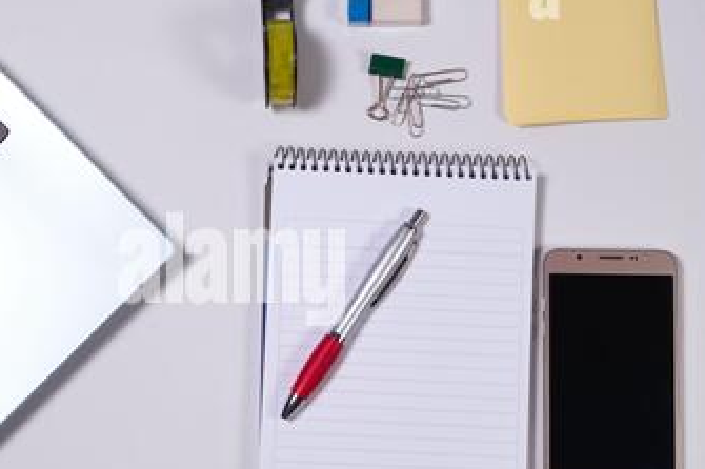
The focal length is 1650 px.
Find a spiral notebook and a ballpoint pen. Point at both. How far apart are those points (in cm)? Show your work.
Spiral notebook: at (405, 369), depth ≈ 89.2 cm
Ballpoint pen: at (356, 312), depth ≈ 88.6 cm
Gap in the image plane ≈ 4.1 cm
Depth gap = 89.2 - 88.6 = 0.6 cm
Distance = sqrt(gap in the image plane^2 + depth gap^2) = sqrt(4.1^2 + 0.6^2) = 4.1 cm
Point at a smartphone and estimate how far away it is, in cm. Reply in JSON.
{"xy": [613, 385], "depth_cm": 89.6}
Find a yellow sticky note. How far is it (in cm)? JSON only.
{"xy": [581, 45], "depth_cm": 91.0}
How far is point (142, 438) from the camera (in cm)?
89.7
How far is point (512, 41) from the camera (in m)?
0.910
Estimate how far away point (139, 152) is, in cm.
90.6
